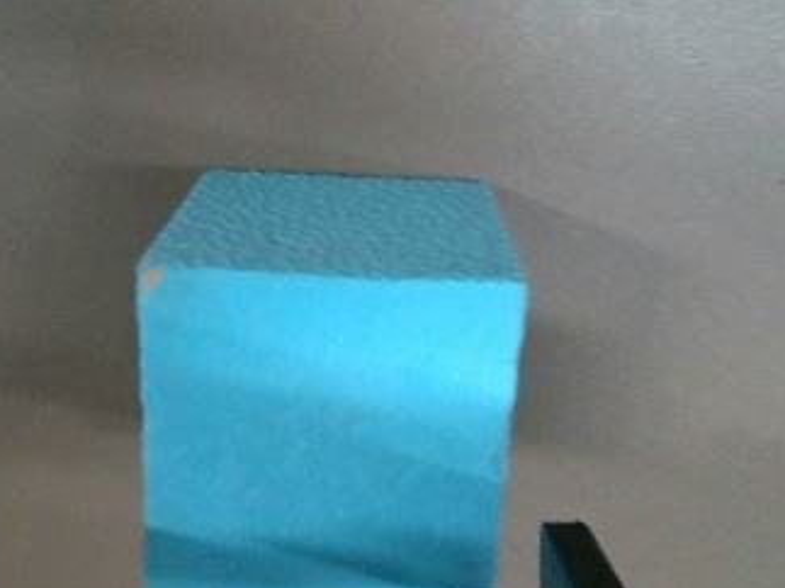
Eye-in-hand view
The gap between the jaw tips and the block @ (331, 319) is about 5 cm.
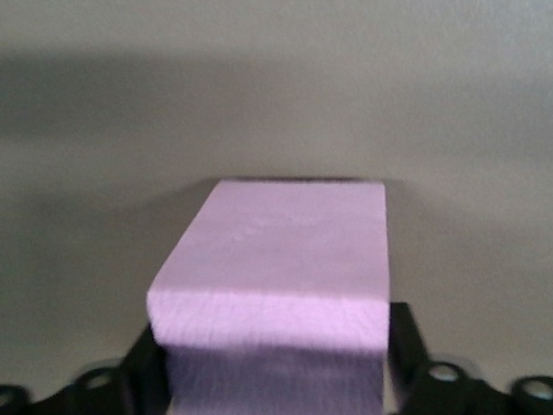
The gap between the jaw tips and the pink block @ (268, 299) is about 5 cm.
